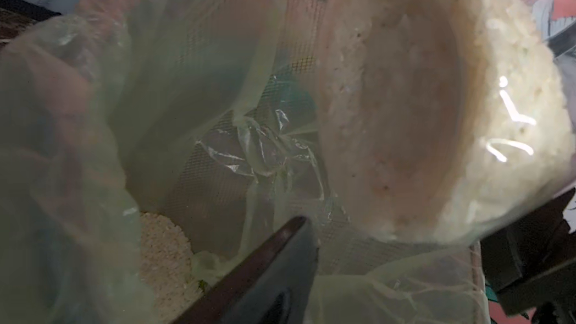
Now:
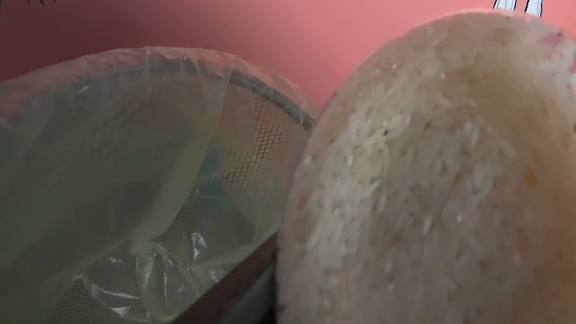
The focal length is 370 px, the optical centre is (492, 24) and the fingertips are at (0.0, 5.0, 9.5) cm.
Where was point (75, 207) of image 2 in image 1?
[188, 83]
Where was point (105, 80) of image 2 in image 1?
out of view
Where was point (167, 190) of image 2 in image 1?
[252, 72]
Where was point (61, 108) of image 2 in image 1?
out of view
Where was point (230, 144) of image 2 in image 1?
[295, 36]
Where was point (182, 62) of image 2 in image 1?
out of view
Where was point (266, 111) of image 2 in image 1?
[320, 9]
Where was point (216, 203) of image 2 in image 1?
[290, 87]
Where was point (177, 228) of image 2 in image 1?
[263, 106]
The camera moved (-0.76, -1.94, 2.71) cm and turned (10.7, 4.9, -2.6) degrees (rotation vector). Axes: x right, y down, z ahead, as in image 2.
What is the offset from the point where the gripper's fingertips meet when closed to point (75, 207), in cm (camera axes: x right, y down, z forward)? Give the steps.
Match in image 1: (188, 83)
Lens distortion: small, but non-square pixels can throw off triangulation
Depth ≈ 19.6 cm
Right of the camera ≈ -22.2 cm
Down from the camera ≈ 9.2 cm
From the fingertips = (right, down, depth) - fingertips = (-22.2, 9.2, 19.6) - (0.0, 5.0, 9.5) = (-22.2, 4.2, 10.1) cm
Between the fingers? no
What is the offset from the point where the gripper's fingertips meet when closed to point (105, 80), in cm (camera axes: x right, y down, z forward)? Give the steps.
Match in image 1: out of view, so can't triangulate
Depth ≈ 14.6 cm
Right of the camera = (x - centre x) * depth / focal length = (105 - 492) * 14.6 / 370 = -15.3 cm
Down from the camera = (y - centre y) * depth / focal length = (80 - 24) * 14.6 / 370 = 2.2 cm
From the fingertips = (right, down, depth) - fingertips = (-15.3, 2.2, 14.6) - (0.0, 5.0, 9.5) = (-15.3, -2.8, 5.1) cm
Between the fingers? no
